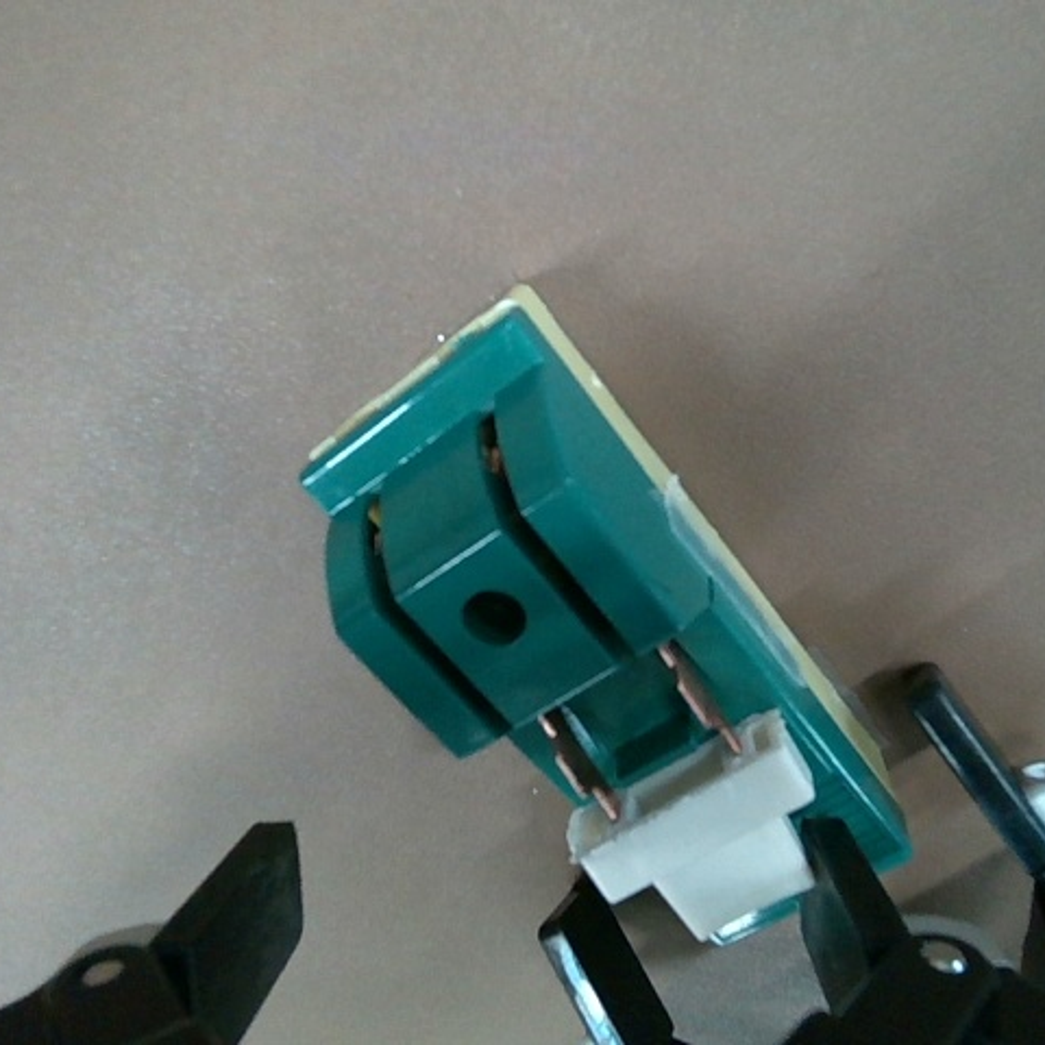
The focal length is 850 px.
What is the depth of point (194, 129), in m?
0.130
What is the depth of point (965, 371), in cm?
14.2
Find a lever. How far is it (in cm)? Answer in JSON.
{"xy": [697, 839], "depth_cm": 13.0}
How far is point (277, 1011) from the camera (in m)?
0.210
